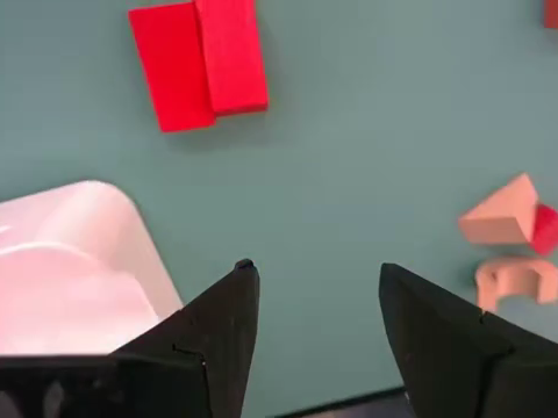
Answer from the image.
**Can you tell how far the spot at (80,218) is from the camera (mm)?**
about 188 mm

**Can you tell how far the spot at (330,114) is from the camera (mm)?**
about 224 mm

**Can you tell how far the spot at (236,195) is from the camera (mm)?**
about 243 mm

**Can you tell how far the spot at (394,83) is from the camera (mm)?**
about 220 mm

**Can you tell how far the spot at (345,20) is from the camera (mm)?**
about 200 mm

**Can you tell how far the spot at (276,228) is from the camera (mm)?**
about 258 mm

